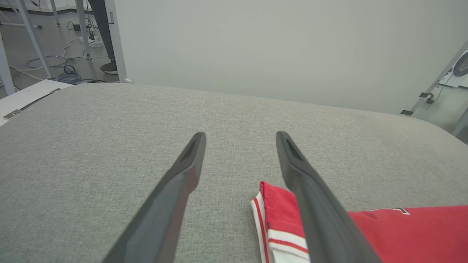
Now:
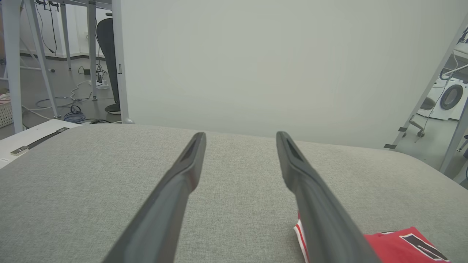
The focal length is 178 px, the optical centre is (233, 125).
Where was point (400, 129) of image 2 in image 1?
[421, 95]
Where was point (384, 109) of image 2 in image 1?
[410, 71]
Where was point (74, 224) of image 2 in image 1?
[75, 203]
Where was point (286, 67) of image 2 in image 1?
[309, 16]
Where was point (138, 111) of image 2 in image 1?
[136, 69]
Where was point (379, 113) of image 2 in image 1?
[404, 76]
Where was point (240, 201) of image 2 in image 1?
[266, 173]
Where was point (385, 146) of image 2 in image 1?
[402, 112]
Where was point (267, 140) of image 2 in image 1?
[284, 103]
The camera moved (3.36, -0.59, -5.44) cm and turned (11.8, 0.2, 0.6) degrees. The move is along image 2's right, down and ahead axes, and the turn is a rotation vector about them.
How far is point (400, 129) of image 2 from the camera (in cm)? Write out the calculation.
In image 1: (421, 95)
Lens distortion: too large to triangulate
Depth by eye ≈ 78.2 cm
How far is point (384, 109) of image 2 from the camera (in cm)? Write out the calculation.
In image 1: (410, 71)
Lens distortion: too large to triangulate
Depth by eye ≈ 73.2 cm
